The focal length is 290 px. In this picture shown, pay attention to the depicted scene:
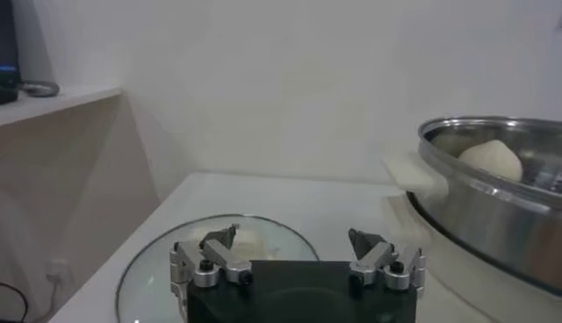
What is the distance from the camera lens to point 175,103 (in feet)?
2.231

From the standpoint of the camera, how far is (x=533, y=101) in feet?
1.848

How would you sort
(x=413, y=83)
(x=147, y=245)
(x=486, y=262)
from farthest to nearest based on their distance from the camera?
(x=413, y=83) > (x=147, y=245) > (x=486, y=262)

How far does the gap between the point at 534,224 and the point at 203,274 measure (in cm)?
22.3

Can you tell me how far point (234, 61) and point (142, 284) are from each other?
0.463 meters

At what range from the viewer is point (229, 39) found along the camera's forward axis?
0.615 m

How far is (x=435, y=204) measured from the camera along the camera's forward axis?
0.907 feet

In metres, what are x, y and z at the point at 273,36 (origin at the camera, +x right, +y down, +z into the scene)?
(-0.019, -0.264, 0.602)

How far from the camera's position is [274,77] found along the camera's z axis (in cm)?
63.2

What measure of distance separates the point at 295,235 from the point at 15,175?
0.847 m

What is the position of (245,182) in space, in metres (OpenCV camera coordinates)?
(-0.087, 0.045, 0.676)

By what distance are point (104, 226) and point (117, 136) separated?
294 millimetres

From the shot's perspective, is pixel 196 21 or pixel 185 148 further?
pixel 185 148

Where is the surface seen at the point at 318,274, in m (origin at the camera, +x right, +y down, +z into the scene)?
(0.019, 0.059, 0.153)

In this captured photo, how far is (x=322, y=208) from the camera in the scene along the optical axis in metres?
0.576

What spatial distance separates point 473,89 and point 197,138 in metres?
0.618

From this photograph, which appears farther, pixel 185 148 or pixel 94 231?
pixel 94 231

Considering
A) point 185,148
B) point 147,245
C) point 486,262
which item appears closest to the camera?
point 486,262

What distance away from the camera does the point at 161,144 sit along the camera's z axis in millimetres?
722

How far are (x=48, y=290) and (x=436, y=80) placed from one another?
1328mm

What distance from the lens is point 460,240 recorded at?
0.826ft

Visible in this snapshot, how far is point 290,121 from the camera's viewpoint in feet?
2.174
